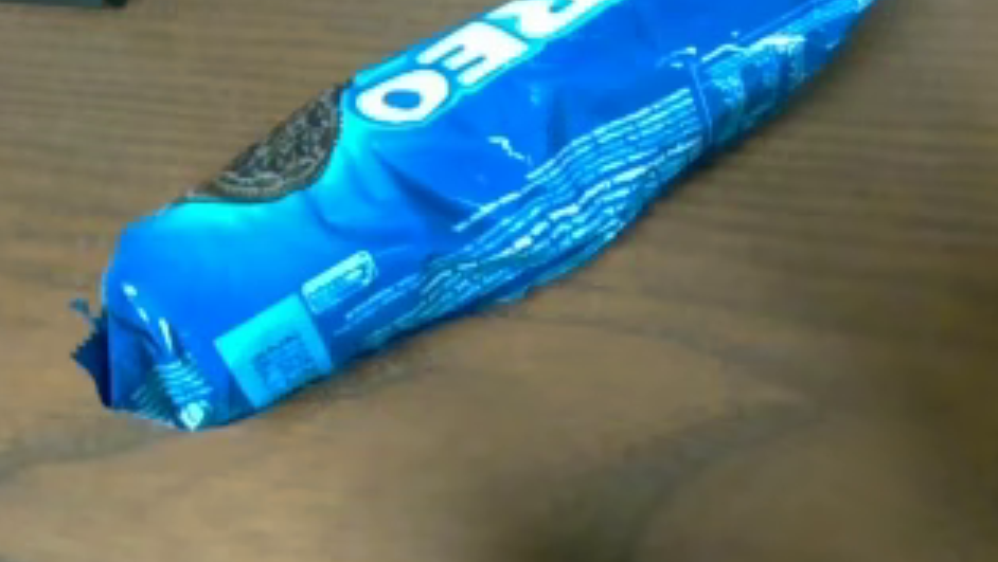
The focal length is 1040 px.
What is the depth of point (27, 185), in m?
0.24
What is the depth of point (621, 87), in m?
0.20
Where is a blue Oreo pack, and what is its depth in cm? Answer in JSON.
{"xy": [465, 169], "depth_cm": 19.4}
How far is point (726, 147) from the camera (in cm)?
23.3
